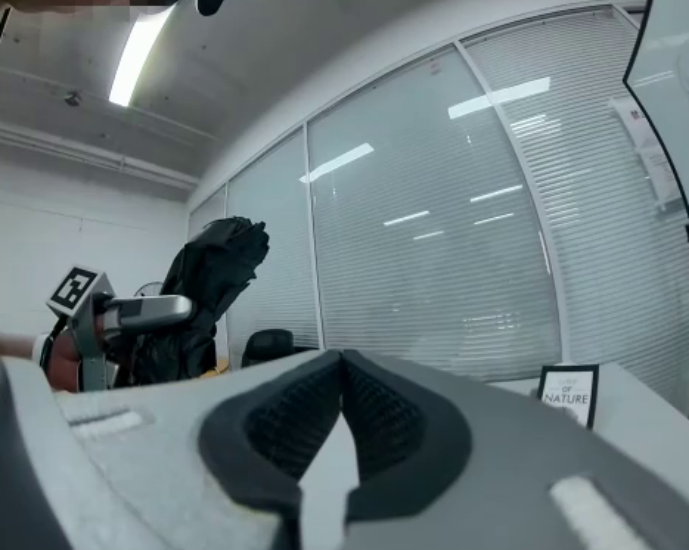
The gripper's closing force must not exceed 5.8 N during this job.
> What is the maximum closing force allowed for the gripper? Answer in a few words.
5.8 N
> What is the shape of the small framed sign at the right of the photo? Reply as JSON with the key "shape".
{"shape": "rectangular"}
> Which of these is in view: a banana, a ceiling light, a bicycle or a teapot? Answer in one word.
Light
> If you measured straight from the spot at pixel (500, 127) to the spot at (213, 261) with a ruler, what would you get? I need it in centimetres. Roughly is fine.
115 cm
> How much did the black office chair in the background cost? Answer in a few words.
Can't tell from the photo.
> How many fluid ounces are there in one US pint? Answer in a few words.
16 fluid ounces
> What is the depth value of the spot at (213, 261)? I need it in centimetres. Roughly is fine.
I'd say 24 cm.
